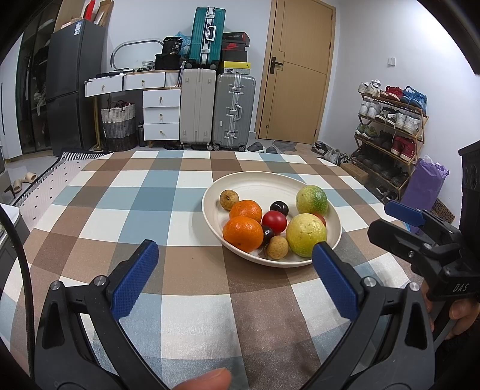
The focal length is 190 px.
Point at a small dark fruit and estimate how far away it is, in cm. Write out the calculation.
Pixel: (277, 206)
Edges: (271, 204), (288, 210)
Span in pixels = sqrt((288 - 271)^2 + (210 - 204)^2) = 18 px
Physical span ≈ 2.9 cm
Depth = focal length * physical span / span in pixels = 190 * 2.9 / 18 = 30.6 cm
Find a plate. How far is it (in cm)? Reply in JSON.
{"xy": [262, 187], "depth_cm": 36.4}
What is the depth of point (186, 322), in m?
0.140
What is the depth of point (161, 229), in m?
0.247
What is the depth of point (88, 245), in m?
0.187
